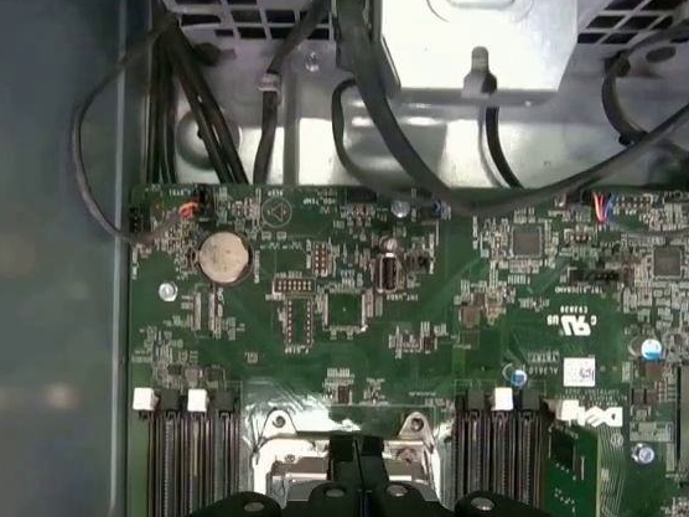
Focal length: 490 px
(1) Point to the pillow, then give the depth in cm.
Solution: The camera can't see the pillow from here.
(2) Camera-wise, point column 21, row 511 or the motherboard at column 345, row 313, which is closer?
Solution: point column 21, row 511
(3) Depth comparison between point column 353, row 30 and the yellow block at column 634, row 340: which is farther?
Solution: I can't spot any yellow block.
